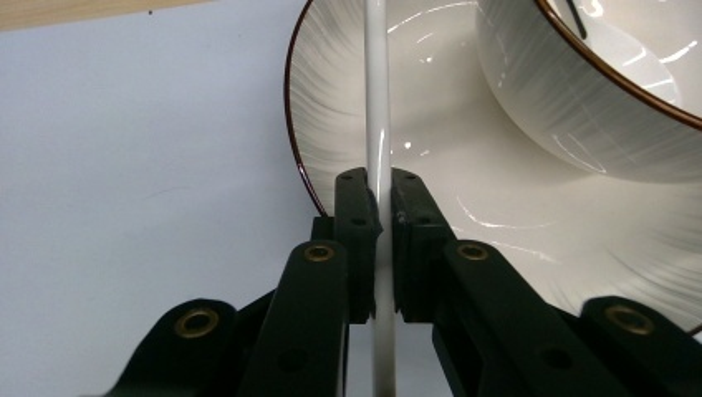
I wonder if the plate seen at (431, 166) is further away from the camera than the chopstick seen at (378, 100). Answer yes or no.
Yes
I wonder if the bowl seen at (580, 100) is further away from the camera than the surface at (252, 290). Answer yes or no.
No
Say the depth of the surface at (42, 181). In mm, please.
142 millimetres
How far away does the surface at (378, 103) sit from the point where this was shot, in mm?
103 millimetres
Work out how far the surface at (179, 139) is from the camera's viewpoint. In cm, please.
15.1 centimetres
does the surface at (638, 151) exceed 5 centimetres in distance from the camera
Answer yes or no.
Yes
